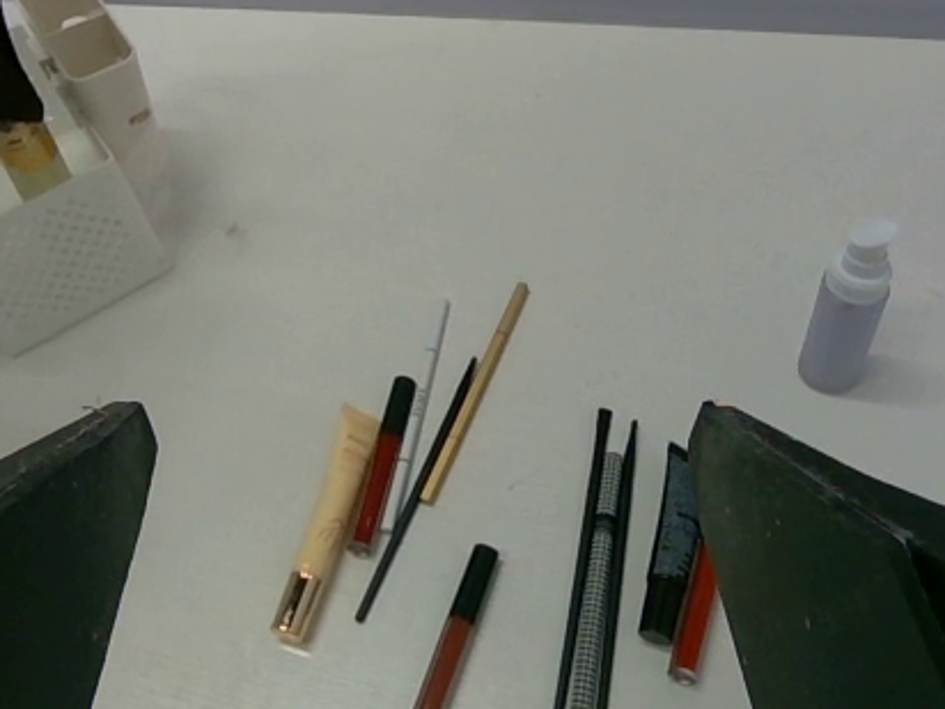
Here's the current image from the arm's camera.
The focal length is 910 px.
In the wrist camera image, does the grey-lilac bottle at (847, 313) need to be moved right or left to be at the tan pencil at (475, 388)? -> left
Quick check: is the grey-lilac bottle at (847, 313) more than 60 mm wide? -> no
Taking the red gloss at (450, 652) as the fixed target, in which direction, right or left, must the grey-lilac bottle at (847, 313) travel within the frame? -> left
